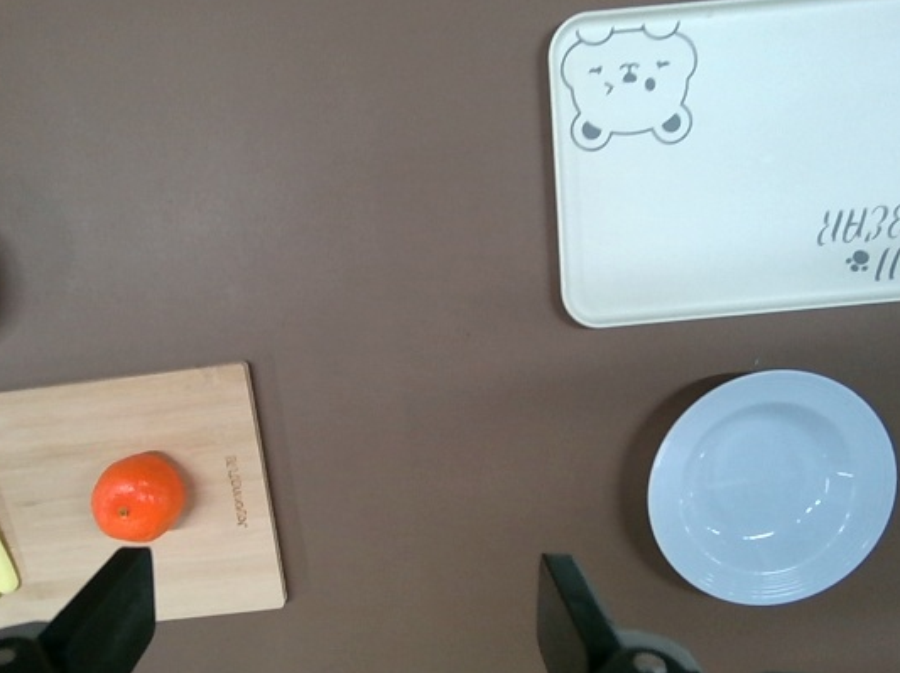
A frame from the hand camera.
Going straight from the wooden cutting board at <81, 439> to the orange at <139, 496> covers 0.098 metres.
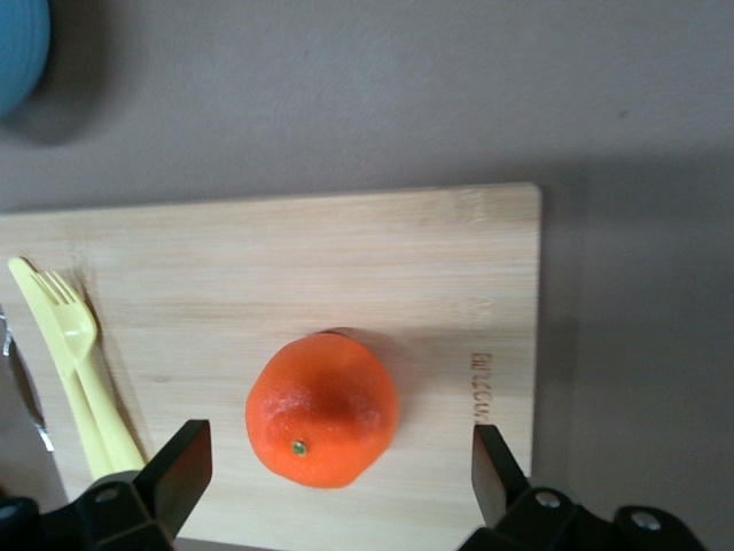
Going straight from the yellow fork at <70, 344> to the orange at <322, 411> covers 0.184 metres.
